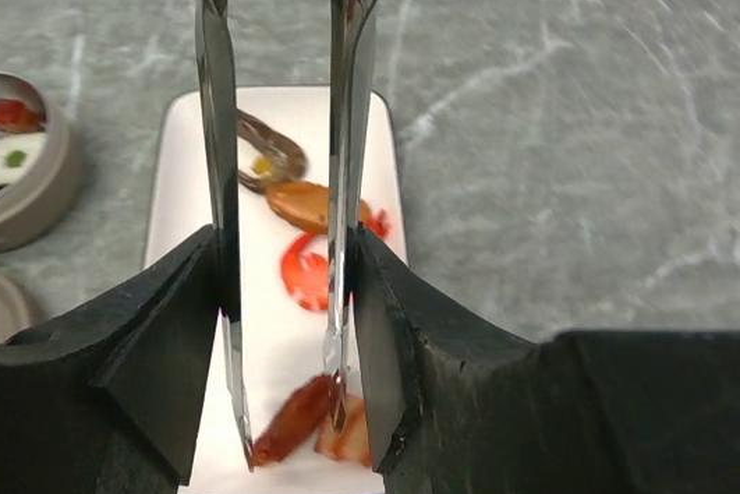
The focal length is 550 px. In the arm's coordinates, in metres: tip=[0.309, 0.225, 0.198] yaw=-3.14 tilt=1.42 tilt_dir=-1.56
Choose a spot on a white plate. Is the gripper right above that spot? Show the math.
White plate: at (283, 335)
Going straight down, the gripper lands at: (311, 375)
Offset right in the picture ~ -0.016 m
Offset up in the picture ~ 0.022 m
Picture right, in the arm's axes = (cos(yaw), sin(yaw)) = (cos(-3.14), sin(-3.14)) = (-1.000, -0.002)
Picture up, in the arm's axes = (-sin(yaw), cos(yaw)) = (0.002, -1.000)
Move = offset right * picture right + offset up * picture up = -0.016 * (-1.000, -0.002) + 0.022 * (0.002, -1.000) = (0.016, -0.022) m
New position = tip + move = (0.309, 0.225) + (0.016, -0.022) = (0.325, 0.203) m
Distance to move = sqrt(0.016**2 + (-0.022)**2) = 0.027 m
Lined up (within 0.02 m)? 0.027 >= 0.02, so no
